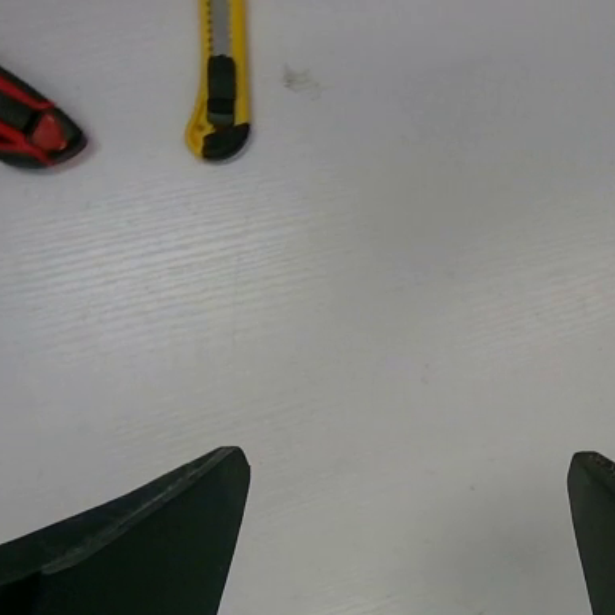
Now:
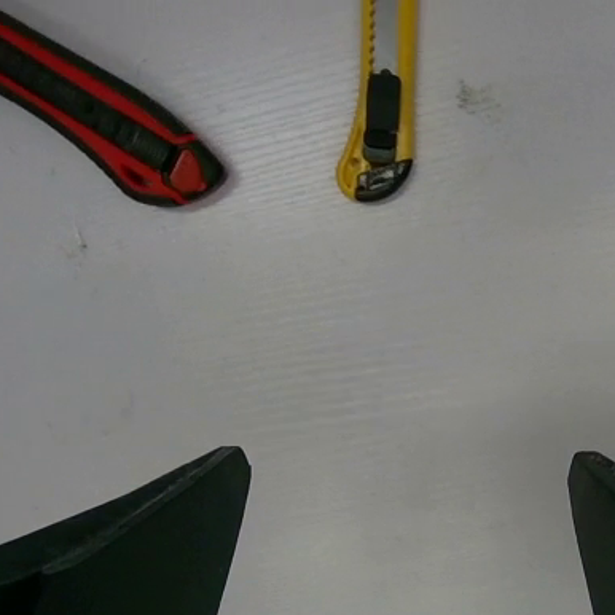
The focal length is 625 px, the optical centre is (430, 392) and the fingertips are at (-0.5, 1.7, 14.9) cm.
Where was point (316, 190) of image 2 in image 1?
[167, 152]
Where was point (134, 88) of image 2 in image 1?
out of view
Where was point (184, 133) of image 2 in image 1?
[43, 100]
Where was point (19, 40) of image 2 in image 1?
out of view
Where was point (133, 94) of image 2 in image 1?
out of view
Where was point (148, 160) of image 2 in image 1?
[11, 122]
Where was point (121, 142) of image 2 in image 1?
out of view
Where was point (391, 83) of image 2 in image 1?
[227, 65]
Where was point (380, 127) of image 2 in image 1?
[220, 96]
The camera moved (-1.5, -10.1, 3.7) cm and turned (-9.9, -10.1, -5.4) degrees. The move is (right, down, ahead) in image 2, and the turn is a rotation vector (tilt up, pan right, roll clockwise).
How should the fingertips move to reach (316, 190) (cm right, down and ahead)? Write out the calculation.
In image 1: (167, 152)
Lens distortion: small
Without the rotation = (167, 152) rotated by (9.9, 10.1, 5.4) degrees = (301, 16)
Parallax in y = 16 - 190 = -174 px
Pixels from centre = 16 - 392 = -376 px
Depth = (focal length · move down - pixels from centre · move ahead) / parallax = (625 · (-10.1) - (-376) · 3.7) / (-174) = (-6312.5 - (-1391.2)) / (-174) = -4921.3 / (-174) = 28.3 cm
Right of the camera = (x - centre x) · depth / focal length = (316 - 430) · 28.3 / 625 = -5.2 cm
Down from the camera = (y - centre y) · depth / focal length = (190 - 392) · 28.3 / 625 = -9.1 cm
From the fingertips = (right, down, depth) - fingertips = (-5.2, -9.1, 28.3) - (-0.5, 1.7, 14.9) = (-4.7, -10.8, 13.4) cm
Would the fingertips close on that exact spot? no
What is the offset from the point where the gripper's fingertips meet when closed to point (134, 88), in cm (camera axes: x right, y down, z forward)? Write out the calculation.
In image 1: out of view, so can't triangulate
Depth ≈ 26.6 cm
Right of the camera ≈ -12.8 cm
Down from the camera ≈ -13.1 cm
From the fingertips = (right, down, depth) - fingertips = (-12.8, -13.1, 26.6) - (-0.5, 1.7, 14.9) = (-12.3, -14.8, 11.7) cm
Would the fingertips close on that exact spot? no
